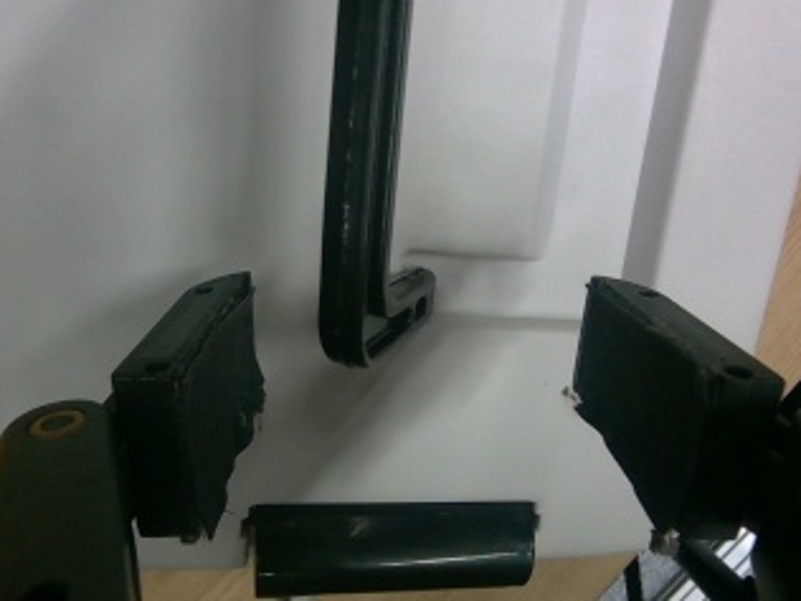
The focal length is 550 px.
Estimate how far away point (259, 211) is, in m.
0.113
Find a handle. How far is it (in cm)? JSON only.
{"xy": [358, 209], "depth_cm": 7.1}
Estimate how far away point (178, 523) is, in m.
0.070
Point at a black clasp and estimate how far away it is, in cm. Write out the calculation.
Location: (396, 549)
Endpoints: (255, 551), (534, 545)
Size in pixels = √((534 - 255)² + (551 - 545)²) = 279 px
True size ≈ 6.7 cm
Depth = focal length · true size / size in pixels = 550 · 6.7 / 279 = 13.2 cm
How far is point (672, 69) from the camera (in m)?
0.119
